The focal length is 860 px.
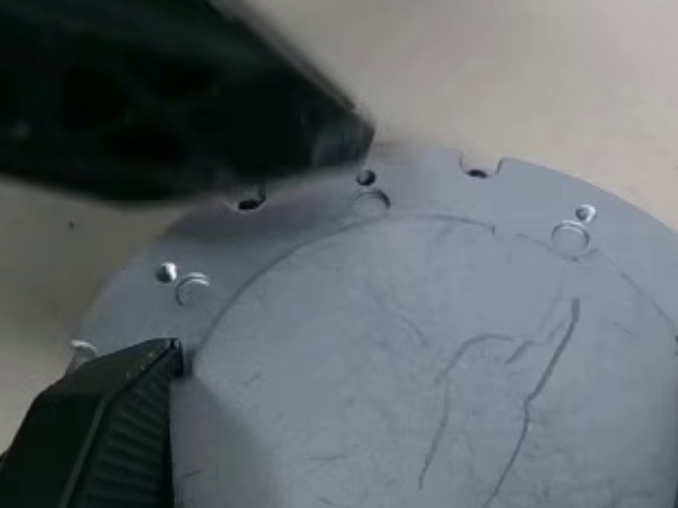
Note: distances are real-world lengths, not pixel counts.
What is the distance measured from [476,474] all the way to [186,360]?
1.38 inches

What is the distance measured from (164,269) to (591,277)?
0.053 metres

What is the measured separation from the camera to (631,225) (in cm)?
11.4

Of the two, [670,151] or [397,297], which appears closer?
[397,297]

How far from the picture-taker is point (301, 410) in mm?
94

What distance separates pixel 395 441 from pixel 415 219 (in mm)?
31

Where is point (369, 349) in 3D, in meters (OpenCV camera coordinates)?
(0.004, 0.011, 0.098)

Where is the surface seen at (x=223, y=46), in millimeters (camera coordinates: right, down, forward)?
(-12, -21, 87)

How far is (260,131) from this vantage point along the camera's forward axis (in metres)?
0.097

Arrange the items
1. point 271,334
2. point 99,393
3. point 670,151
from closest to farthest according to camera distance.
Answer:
point 99,393, point 271,334, point 670,151

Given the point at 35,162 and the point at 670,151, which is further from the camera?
the point at 670,151

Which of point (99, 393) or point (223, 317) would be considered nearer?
point (99, 393)

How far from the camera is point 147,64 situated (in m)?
0.085

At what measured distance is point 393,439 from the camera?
0.092 metres

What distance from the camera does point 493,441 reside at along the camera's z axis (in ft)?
0.300

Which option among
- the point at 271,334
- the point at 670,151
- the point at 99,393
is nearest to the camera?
the point at 99,393

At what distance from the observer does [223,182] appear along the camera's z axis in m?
0.101

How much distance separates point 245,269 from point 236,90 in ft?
0.082

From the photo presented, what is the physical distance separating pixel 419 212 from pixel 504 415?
0.031 meters

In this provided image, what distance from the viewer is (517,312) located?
0.101 m

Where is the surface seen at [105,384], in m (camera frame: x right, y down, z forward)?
(-0.022, 0.012, 0.080)

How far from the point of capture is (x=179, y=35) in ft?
0.277

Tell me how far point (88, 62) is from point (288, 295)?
3.6 centimetres
